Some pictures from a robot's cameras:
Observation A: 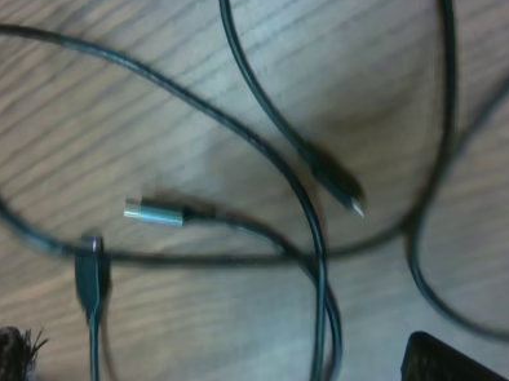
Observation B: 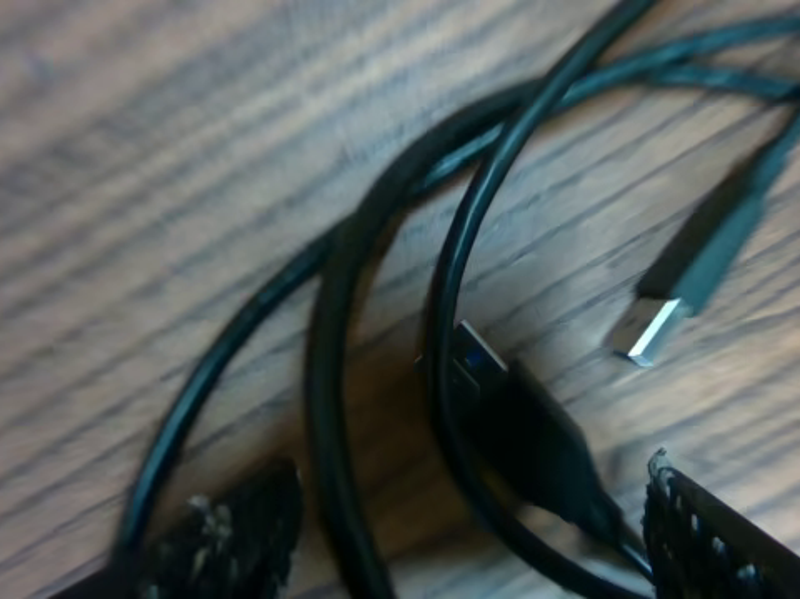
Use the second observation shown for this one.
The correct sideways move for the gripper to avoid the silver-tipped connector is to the left.
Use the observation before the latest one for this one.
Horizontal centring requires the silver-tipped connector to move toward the right.
